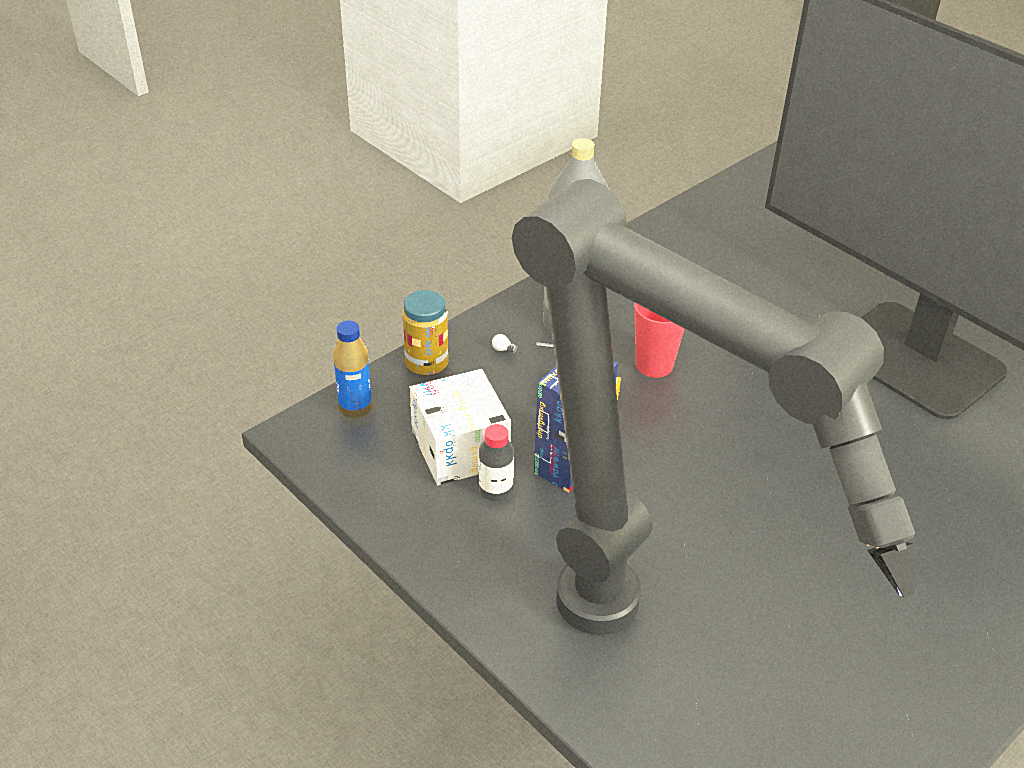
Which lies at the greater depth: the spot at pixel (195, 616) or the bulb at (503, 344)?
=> The spot at pixel (195, 616), it's more distant.
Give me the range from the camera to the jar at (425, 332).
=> I'd say 1.70 m.
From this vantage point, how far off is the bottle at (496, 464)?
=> Depth: 1.53 m.
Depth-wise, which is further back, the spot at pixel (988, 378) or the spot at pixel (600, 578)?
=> The spot at pixel (988, 378) is the farther one.
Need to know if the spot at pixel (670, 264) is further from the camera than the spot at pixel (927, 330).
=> Nope
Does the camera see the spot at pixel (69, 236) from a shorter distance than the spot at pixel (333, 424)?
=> Nope
